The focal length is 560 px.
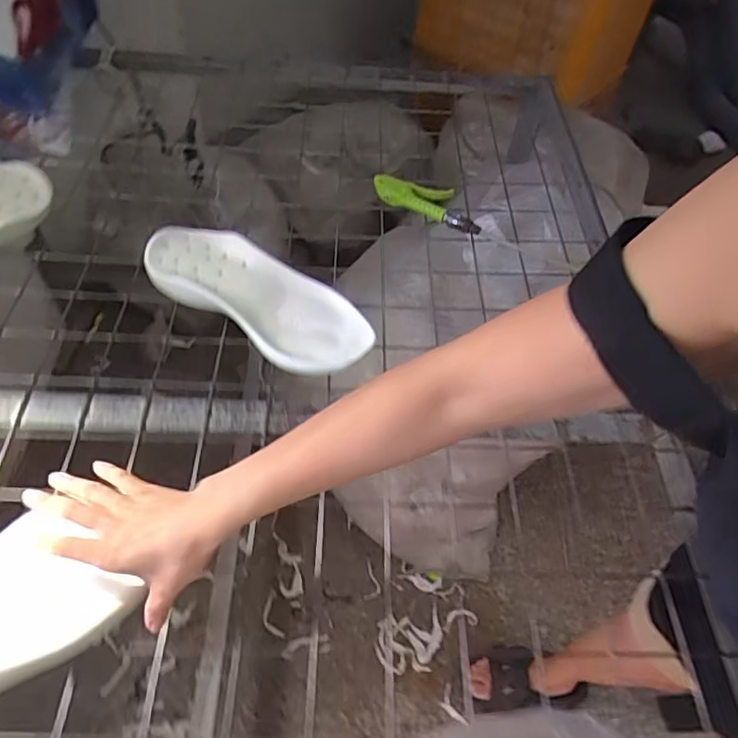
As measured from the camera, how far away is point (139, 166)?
90.6 centimetres

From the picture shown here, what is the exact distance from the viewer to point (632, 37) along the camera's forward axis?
1.592 m

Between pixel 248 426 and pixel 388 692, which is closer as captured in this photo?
pixel 248 426

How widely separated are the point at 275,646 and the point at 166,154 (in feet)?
3.178

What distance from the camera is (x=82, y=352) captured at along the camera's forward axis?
0.645 meters

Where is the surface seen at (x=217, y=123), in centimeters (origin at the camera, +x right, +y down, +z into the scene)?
(-33.0, -53.3, 121.3)

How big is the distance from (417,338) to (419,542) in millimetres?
526

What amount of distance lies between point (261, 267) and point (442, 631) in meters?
0.896

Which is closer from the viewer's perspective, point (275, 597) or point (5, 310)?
point (5, 310)

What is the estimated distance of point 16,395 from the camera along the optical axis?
60.0 cm

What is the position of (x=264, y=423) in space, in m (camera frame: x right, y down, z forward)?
(-0.114, 0.059, 0.609)

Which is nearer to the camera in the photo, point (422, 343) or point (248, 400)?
point (248, 400)

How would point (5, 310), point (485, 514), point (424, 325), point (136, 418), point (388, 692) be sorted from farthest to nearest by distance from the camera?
point (485, 514)
point (388, 692)
point (424, 325)
point (5, 310)
point (136, 418)

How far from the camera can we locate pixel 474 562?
1.275 m

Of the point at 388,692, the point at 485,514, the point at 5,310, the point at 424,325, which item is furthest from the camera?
the point at 485,514

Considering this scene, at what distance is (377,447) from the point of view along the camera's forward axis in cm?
39.3

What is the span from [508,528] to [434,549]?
184 mm

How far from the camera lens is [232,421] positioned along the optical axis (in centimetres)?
60.4

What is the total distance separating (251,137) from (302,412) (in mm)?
934

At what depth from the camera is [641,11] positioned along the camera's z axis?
5.059 ft

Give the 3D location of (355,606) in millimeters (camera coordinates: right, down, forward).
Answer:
(-29, 518, 1216)

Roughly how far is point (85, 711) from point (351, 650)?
1.677 feet

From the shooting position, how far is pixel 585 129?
133.7 cm
